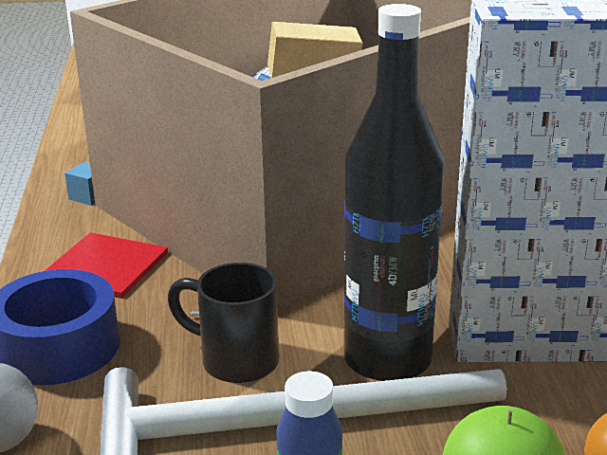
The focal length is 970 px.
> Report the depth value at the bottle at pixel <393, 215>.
~72.3 centimeters
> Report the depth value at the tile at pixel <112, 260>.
~96.4 centimeters
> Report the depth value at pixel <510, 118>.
~71.0 centimeters
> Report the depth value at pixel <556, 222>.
~75.1 centimeters
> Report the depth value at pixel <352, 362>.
~80.9 centimeters
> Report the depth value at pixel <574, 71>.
~69.2 centimeters
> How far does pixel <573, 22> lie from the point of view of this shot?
~67.4 centimeters
